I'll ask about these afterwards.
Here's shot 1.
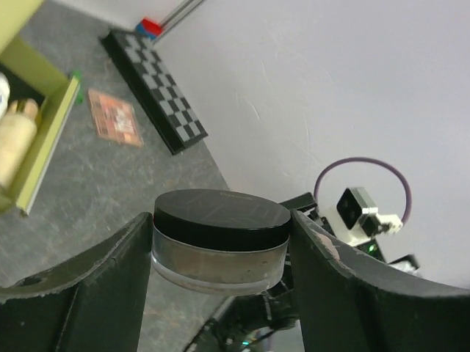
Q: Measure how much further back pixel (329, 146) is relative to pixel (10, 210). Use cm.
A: 46.1
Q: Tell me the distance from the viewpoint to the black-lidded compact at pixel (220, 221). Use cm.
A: 12.4
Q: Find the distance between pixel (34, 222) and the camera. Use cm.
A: 38.9
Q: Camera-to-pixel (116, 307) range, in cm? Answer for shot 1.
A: 8.8
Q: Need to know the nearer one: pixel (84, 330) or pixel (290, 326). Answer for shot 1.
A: pixel (84, 330)
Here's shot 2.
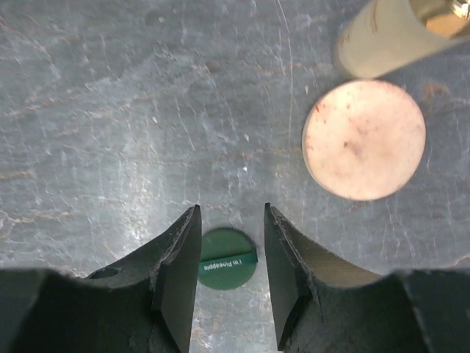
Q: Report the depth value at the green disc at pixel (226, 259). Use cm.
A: 25.0
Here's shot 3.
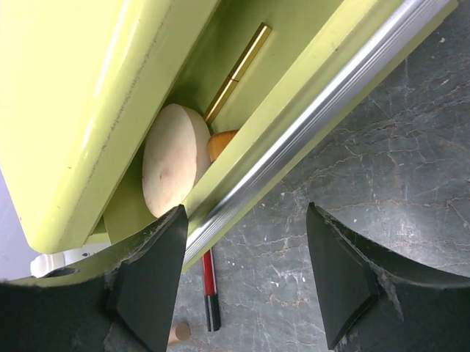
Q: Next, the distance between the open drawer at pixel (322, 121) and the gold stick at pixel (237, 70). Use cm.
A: 10.6
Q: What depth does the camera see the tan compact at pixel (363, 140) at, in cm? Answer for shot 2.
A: 23.1
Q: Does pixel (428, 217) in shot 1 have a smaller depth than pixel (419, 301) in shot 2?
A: No
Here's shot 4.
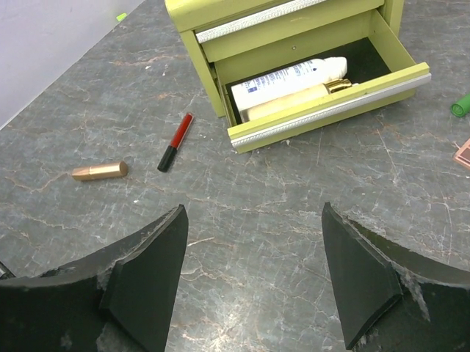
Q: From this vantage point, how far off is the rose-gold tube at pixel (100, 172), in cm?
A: 46.7
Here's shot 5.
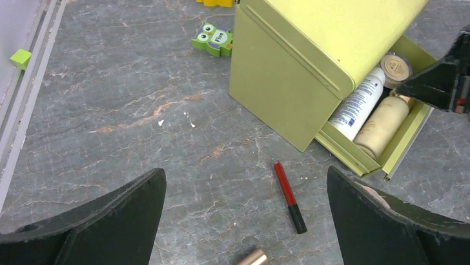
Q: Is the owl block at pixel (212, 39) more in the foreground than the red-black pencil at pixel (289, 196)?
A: No
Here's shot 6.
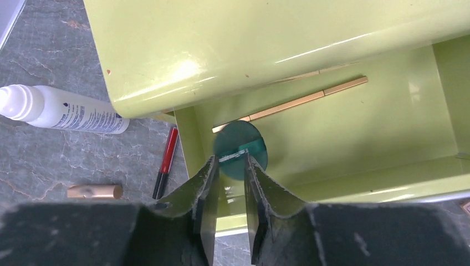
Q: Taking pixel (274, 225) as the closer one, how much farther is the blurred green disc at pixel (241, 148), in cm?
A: 14.4
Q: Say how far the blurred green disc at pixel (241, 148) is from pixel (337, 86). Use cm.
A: 10.9
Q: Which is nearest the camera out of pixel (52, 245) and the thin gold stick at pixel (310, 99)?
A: pixel (52, 245)
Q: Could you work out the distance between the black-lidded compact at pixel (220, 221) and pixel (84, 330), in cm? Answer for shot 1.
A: 6.4
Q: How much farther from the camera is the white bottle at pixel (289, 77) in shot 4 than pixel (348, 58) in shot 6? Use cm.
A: 26.4
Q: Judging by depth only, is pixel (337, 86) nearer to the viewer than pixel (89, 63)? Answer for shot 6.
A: Yes
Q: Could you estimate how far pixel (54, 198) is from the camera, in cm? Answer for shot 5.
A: 36.6
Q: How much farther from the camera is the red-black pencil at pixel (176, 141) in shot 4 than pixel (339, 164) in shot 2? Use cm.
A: 23.5
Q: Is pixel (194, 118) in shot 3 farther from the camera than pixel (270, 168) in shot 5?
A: No
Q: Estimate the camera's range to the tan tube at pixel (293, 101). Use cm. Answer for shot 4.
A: 39.2
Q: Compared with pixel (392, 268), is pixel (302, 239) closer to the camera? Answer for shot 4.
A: No
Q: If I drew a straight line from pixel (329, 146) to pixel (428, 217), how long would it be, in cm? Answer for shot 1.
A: 29.1
